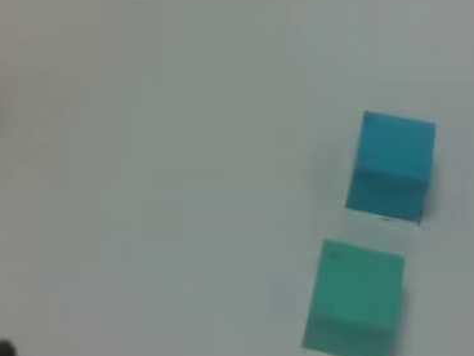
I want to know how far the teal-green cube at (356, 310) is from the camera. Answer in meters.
0.347
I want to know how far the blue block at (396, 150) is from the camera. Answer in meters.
0.403
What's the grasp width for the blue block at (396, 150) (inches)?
1.5
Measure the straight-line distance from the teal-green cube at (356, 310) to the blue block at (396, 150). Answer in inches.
3.7
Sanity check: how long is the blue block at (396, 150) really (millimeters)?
53
